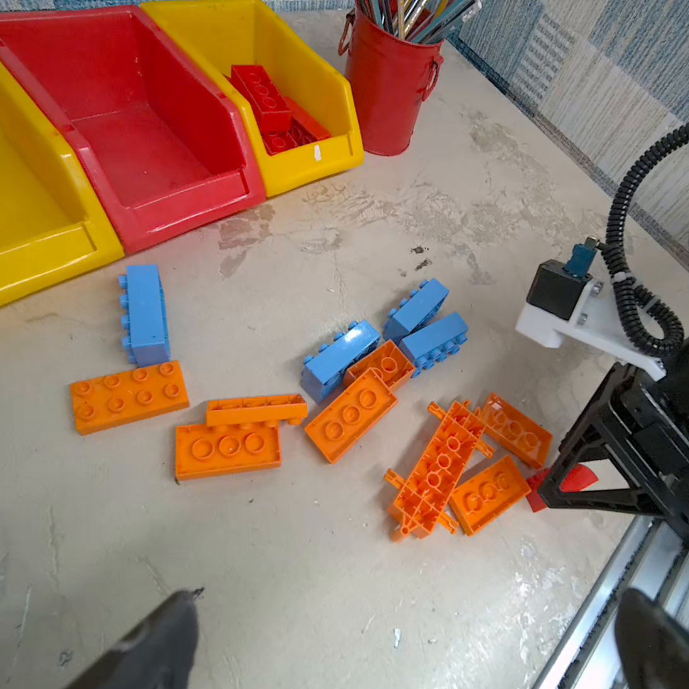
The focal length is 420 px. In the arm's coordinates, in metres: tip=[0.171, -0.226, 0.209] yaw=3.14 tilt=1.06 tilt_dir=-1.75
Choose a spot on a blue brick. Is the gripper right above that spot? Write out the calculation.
Blue brick: pixel (145, 321)
Going straight down, the gripper lands at: (301, 640)
Offset right in the image ≈ -0.126 m
Offset up in the image ≈ 0.169 m
Image right, in the arm's axes = (cos(yaw), sin(yaw)) = (cos(3.14), sin(3.14)) = (-1.000, 0.002)
Image up, in the arm's axes = (-sin(yaw), cos(yaw)) = (-0.002, -1.000)
Move = offset right × image right + offset up × image up = -0.126 × (-1.000, 0.002) + 0.169 × (-0.002, -1.000) = (0.126, -0.169) m
Target = tip + move = (0.171, -0.226) + (0.126, -0.169) = (0.297, -0.395) m
Distance to move = √(0.126² + (-0.169)²) = 0.211 m
Lined up (within 0.02 m)? 0.211 ≥ 0.02, so no
